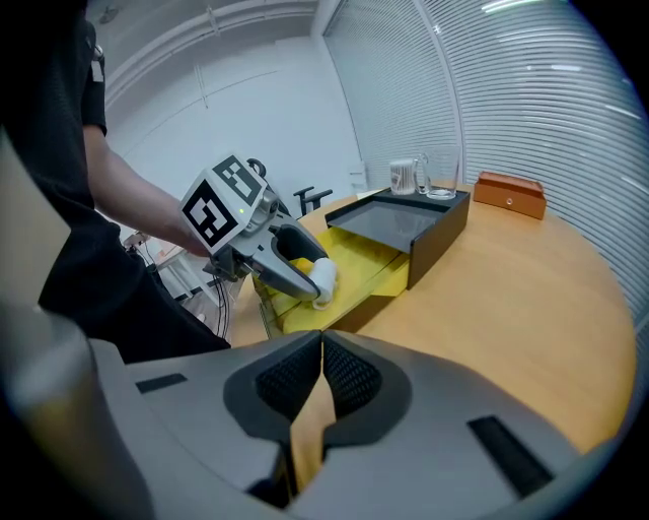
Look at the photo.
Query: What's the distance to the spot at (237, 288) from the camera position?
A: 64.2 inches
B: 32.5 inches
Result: A
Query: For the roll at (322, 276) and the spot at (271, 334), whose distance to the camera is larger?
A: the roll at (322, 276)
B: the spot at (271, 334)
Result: A
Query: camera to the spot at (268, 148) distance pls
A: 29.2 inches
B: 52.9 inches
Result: B
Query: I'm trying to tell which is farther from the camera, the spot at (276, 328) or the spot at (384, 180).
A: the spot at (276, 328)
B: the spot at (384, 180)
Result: B
